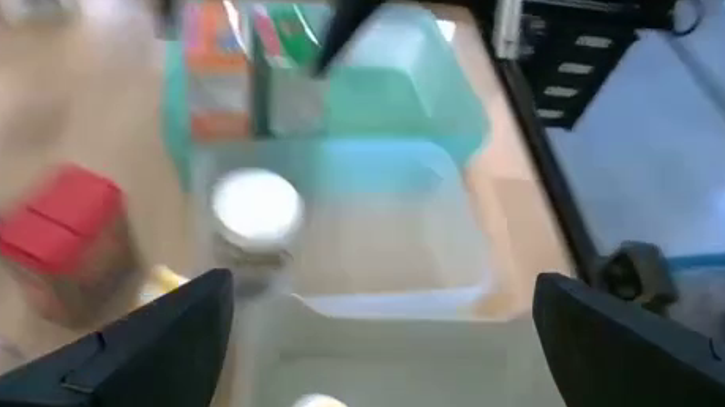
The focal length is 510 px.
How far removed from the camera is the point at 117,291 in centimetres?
33.6

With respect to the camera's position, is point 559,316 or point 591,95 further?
point 591,95

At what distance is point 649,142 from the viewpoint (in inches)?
84.43

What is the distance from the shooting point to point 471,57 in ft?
2.007

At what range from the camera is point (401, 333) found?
0.322 m

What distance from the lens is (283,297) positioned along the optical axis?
281 mm

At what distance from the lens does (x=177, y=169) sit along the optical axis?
38.7cm

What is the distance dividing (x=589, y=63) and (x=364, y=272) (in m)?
0.553

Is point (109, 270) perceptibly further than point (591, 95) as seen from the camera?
No

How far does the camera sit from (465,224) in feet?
1.289

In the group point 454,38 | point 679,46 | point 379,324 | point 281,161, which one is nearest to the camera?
point 379,324

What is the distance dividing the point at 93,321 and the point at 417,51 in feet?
1.291

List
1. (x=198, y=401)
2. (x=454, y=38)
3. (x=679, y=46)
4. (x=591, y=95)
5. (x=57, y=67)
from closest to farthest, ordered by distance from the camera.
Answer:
(x=198, y=401) → (x=57, y=67) → (x=454, y=38) → (x=591, y=95) → (x=679, y=46)

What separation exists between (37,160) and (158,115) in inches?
4.14

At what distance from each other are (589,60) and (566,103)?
0.244 feet

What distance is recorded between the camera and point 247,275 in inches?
11.29

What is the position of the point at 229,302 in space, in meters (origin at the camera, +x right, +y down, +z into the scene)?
(-0.027, 0.020, 0.103)

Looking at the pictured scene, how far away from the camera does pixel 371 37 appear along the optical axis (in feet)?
1.749

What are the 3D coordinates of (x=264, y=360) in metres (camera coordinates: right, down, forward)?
(-0.061, 0.097, 0.314)

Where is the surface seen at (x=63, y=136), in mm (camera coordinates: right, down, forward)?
(-250, -56, 412)

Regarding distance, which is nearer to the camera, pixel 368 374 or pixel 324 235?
pixel 368 374

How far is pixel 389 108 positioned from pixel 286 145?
0.182 m

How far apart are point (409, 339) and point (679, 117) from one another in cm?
245.5
